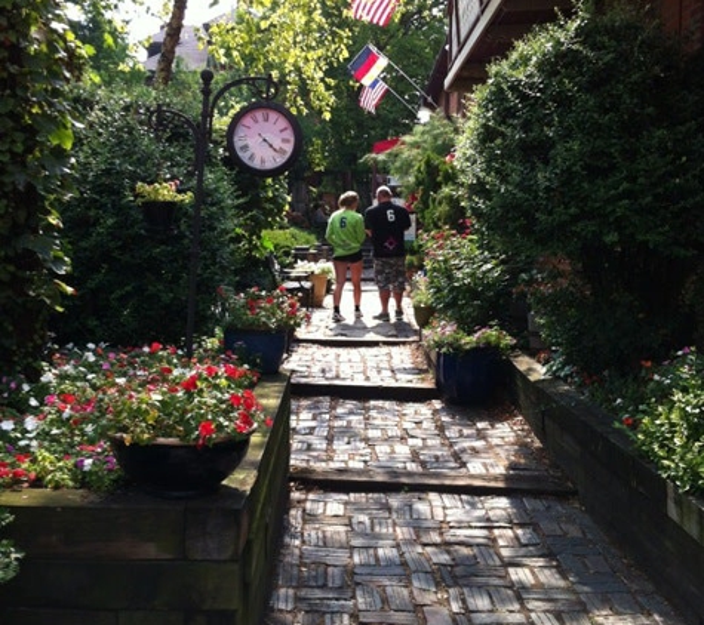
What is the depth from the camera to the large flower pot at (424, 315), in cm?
1143.8
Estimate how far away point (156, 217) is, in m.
6.418
